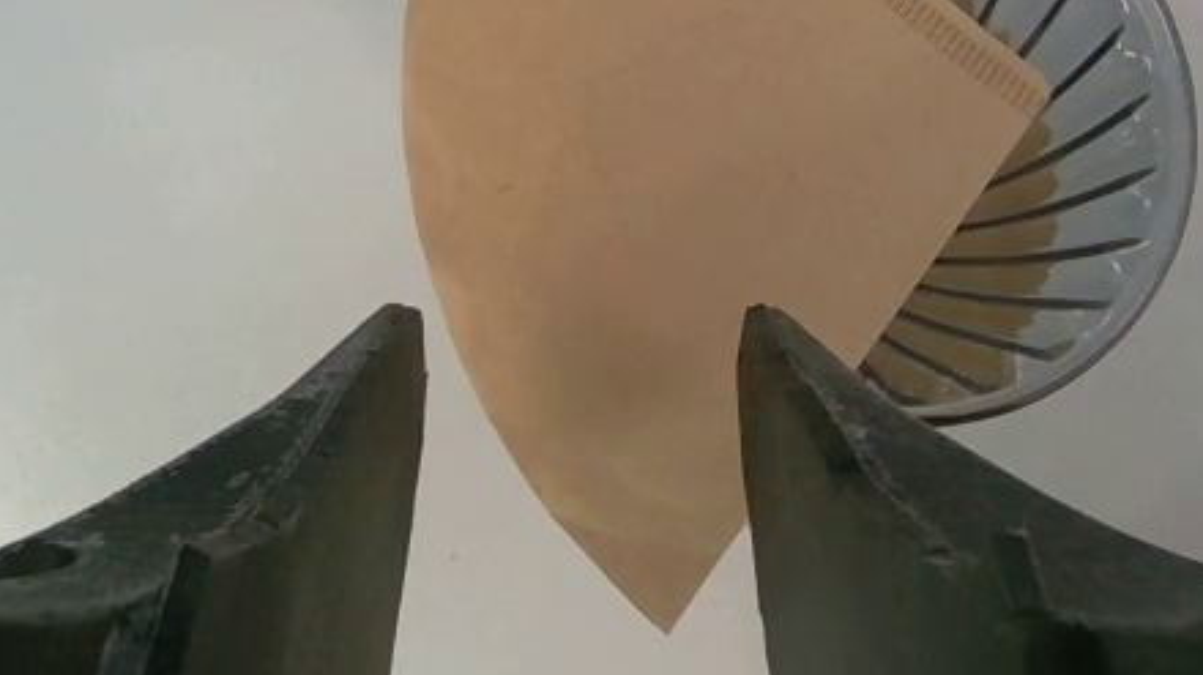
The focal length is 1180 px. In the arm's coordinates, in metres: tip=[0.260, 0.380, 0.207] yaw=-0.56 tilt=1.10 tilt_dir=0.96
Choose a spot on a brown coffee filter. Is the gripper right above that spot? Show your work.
Brown coffee filter: at (717, 113)
Where the gripper would land: (557, 352)
Error right in the picture ≈ 0.025 m
Error up in the picture ≈ 0.038 m
Picture right, in the arm's axes = (cos(yaw), sin(yaw)) = (cos(-0.56), sin(-0.56)) = (0.847, -0.531)
Picture up, in the arm's axes = (-sin(yaw), cos(yaw)) = (0.531, 0.847)
Move = error right × picture right + error up × picture up = 0.025 × (0.847, -0.531) + 0.038 × (0.531, 0.847) = (0.041, 0.019) m
Goal = tip + move = (0.260, 0.380) + (0.041, 0.019) = (0.301, 0.399) m
Distance to move = √(0.041² + 0.019²) = 0.045 m
Lined up (within 0.02 m)? 0.045 ≥ 0.02, so no
